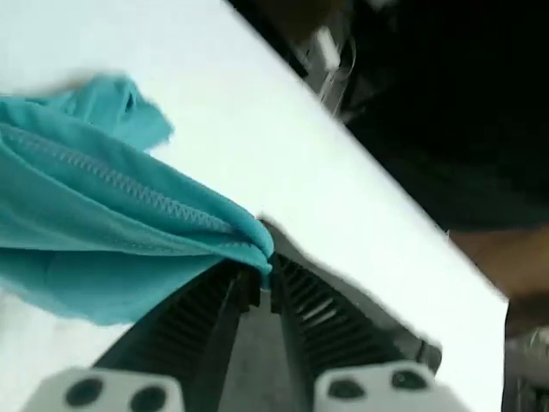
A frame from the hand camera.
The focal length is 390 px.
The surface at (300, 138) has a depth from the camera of 40.0 centimetres.
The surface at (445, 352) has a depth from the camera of 43.7 centimetres.
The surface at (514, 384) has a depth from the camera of 190.7 centimetres.
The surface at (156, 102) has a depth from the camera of 31.3 centimetres.
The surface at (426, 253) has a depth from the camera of 47.2 centimetres.
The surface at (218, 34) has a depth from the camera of 37.5 centimetres.
